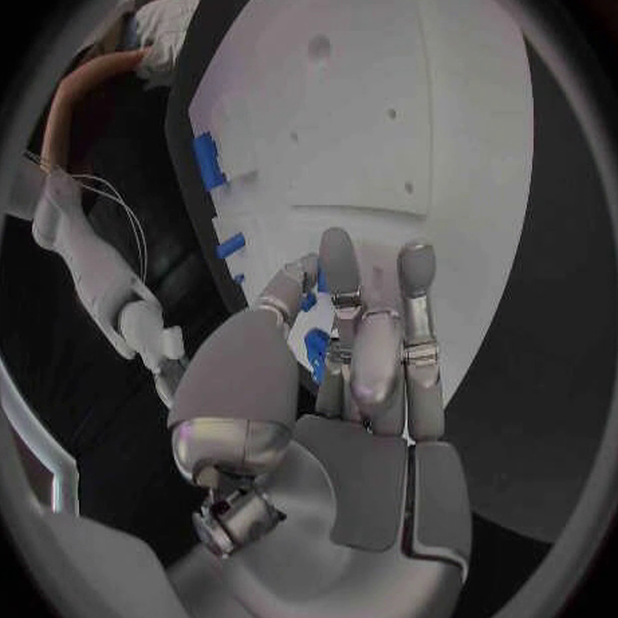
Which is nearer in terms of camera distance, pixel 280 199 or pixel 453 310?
pixel 453 310

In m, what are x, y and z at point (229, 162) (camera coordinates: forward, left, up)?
(0.163, 0.085, 0.126)

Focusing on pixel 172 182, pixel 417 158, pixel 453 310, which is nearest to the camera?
pixel 417 158

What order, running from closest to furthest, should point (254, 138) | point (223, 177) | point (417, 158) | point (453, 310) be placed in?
point (417, 158), point (453, 310), point (254, 138), point (223, 177)

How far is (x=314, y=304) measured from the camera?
0.622 ft

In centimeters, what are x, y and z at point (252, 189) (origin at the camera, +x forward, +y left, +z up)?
(17.9, 6.1, 10.4)

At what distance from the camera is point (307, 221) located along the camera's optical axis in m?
0.146

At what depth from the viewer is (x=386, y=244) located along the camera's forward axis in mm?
104

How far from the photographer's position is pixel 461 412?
0.123 meters

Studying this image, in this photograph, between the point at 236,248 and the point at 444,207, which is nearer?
the point at 444,207

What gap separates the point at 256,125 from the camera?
125 millimetres

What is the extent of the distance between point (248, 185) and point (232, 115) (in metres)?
0.064

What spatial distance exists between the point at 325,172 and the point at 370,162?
3.3 centimetres

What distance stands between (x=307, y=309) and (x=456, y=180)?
15.0 cm

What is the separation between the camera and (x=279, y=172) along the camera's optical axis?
0.138m

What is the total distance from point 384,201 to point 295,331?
8.16 inches

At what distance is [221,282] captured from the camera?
51.6 cm

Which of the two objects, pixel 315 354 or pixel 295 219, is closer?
pixel 295 219

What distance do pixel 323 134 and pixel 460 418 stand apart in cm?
22.0

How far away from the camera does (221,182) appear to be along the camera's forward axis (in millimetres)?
195

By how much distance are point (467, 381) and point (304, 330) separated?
19.1cm

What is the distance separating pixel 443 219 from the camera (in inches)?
3.01

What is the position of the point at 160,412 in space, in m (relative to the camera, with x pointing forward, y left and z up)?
(0.870, 0.958, -0.527)
